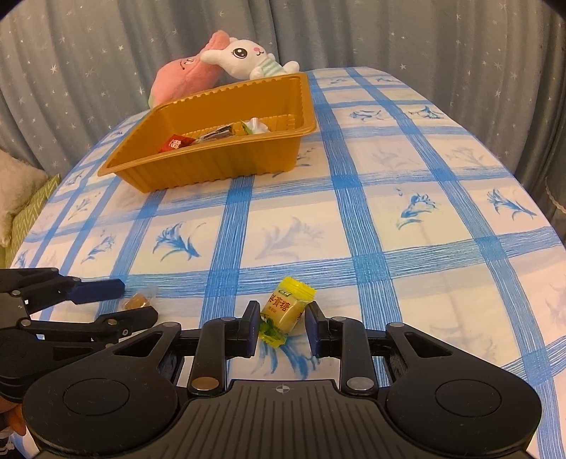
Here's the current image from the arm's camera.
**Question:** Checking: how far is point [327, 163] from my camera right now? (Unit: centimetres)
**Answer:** About 29.3 cm

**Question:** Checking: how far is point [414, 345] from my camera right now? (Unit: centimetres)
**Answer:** About 7.6 cm

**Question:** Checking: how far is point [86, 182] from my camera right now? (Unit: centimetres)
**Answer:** About 40.4 cm

